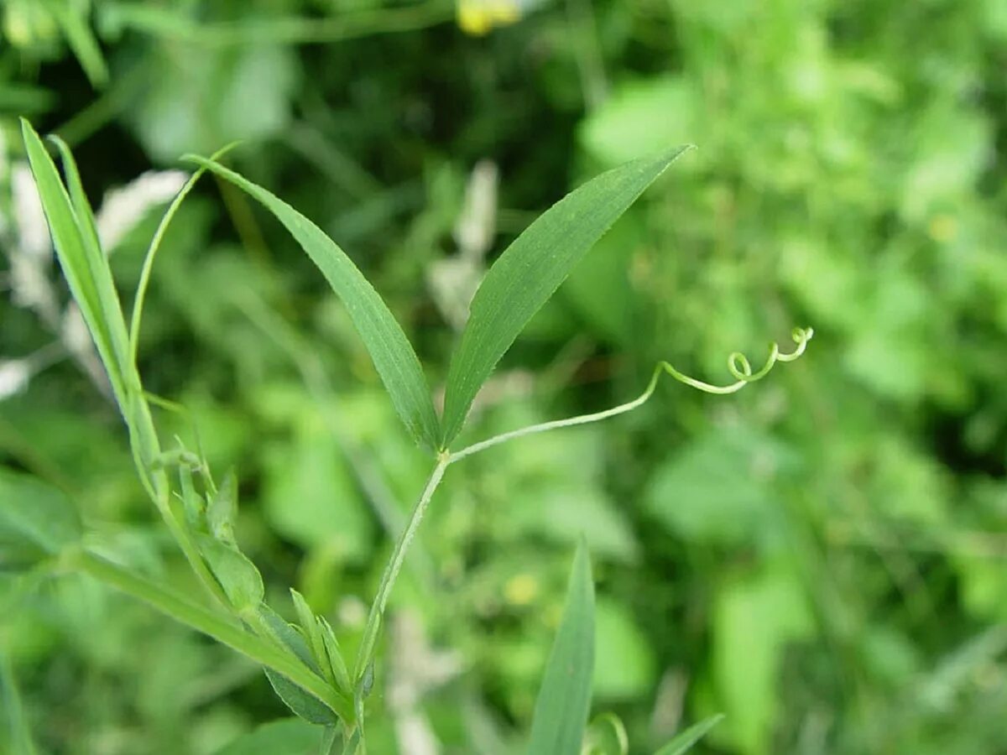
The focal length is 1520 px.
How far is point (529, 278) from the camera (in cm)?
11.8
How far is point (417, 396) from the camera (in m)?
0.119
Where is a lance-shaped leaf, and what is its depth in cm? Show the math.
Pixel: (538, 276)
Edge pixels: (443, 445), (679, 147)
Size in the image = sqrt((679 - 443)^2 + (445 - 147)^2) = 380 px
Actual size ≈ 2.9 cm
Depth = focal length * actual size / size in the image = 1520 * 2.9 / 380 = 11.6 cm
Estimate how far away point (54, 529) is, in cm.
12.8
